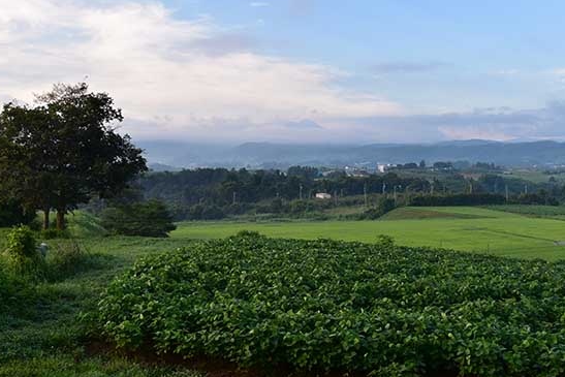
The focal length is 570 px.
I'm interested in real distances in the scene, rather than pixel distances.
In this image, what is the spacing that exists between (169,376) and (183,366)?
0.48m

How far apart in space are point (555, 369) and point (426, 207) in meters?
59.2

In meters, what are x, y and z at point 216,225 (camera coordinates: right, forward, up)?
(-6.22, 54.70, -3.52)

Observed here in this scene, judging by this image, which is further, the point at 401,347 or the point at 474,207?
the point at 474,207

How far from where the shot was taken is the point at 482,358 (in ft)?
20.3

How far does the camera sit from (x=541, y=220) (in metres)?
49.4

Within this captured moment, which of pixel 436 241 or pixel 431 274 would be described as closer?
pixel 431 274

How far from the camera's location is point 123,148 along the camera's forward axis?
26.2 meters

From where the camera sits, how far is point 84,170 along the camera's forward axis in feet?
83.9

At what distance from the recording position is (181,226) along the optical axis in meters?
55.0

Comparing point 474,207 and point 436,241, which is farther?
point 474,207

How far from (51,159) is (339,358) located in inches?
848

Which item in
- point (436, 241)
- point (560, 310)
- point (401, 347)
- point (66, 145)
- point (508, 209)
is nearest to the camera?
point (401, 347)

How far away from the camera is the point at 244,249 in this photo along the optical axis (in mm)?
14731

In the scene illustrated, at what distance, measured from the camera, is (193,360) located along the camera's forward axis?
7432mm

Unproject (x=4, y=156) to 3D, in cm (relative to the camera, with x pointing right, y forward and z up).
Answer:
(-1164, 2473, 135)

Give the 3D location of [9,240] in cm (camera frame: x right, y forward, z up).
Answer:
(-627, 1360, -119)

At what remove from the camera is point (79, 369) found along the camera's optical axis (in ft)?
23.2

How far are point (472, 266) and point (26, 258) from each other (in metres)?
9.94

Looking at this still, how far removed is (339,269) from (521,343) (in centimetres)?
546

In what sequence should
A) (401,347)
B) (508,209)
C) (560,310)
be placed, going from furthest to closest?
(508,209)
(560,310)
(401,347)

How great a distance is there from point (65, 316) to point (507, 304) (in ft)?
23.3

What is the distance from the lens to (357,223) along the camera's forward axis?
2078 inches
